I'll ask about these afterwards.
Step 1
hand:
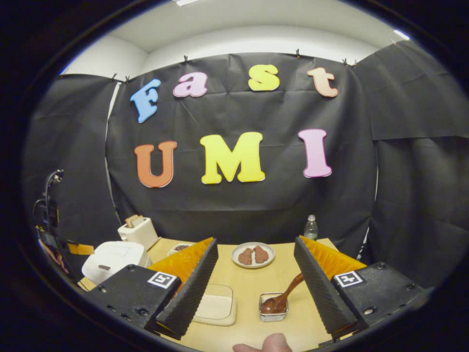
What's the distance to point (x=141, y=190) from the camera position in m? Maybe 0.921 meters.
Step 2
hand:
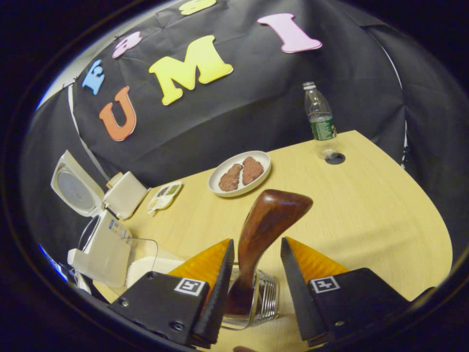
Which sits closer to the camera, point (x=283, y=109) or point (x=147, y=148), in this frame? point (x=283, y=109)
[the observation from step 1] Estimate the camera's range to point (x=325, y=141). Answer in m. It's about 0.795 meters away.
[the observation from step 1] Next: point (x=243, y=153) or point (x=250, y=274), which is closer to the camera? Going with point (x=250, y=274).
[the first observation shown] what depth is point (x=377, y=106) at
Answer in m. 0.609 meters, roughly.
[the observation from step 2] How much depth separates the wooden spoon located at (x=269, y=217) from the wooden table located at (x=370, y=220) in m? Just about 0.084 meters.
